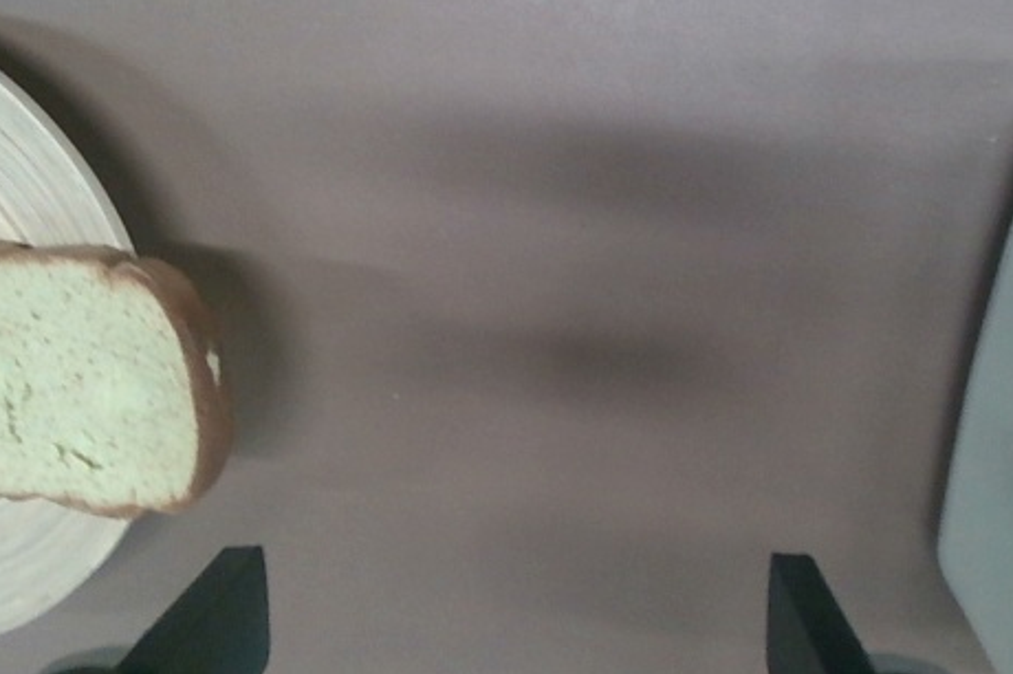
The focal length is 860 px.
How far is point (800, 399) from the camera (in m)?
0.383
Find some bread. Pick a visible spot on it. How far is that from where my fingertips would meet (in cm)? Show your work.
Where the fingertips would meet: at (526, 573), depth ~ 16.4 cm
Bread: at (84, 353), depth ~ 34.0 cm
Forward = object depth - fingertip depth = 34.0 - 16.4 = 17.6 cm
Right of the fingertips ~ -19.0 cm
Down from the fingertips ~ -2.3 cm
Distance = sqrt(forward**2 + right**2 + down**2) = sqrt(17.6**2 + (-19.0)**2 + (-2.3)**2) = 26.0 cm
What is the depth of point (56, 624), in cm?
44.8
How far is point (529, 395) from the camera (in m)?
0.393
